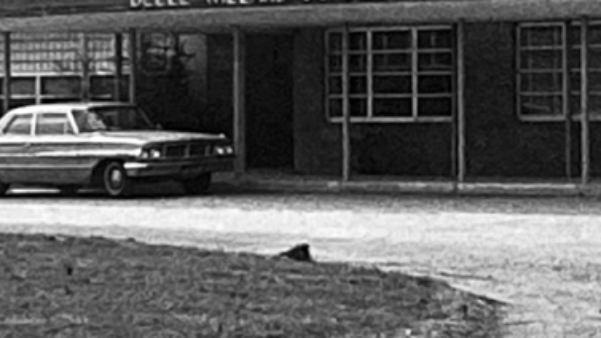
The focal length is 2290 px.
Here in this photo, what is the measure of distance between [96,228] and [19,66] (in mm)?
15099

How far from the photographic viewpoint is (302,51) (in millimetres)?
36228

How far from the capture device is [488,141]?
34921 mm

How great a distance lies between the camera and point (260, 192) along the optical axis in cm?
3378

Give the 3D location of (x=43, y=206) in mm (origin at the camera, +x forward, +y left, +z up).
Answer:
(31723, 3551, -518)

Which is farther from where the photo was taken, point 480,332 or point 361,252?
point 361,252

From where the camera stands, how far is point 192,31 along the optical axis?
36471mm

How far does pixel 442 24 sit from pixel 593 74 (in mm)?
2424

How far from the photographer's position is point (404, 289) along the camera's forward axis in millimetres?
17055

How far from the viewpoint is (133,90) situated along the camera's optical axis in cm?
3585

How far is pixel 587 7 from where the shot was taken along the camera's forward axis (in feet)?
99.0

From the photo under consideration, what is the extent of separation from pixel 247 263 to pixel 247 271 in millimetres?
798

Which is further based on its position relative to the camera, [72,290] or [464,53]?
[464,53]

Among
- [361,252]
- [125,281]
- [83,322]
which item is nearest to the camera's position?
[83,322]

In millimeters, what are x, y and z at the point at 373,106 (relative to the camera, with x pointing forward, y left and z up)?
(35692, -1145, 983)

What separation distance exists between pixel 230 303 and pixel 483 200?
15.7 meters

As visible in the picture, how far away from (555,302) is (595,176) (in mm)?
16900

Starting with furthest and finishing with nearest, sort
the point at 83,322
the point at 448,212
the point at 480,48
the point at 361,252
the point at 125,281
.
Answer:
the point at 480,48 → the point at 448,212 → the point at 361,252 → the point at 125,281 → the point at 83,322

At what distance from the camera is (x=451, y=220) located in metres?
27.0

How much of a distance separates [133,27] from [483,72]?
5.39 m

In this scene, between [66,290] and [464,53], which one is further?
[464,53]

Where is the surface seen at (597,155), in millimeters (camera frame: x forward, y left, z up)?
(34116, -4433, 202)

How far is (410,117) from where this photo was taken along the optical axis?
1395 inches
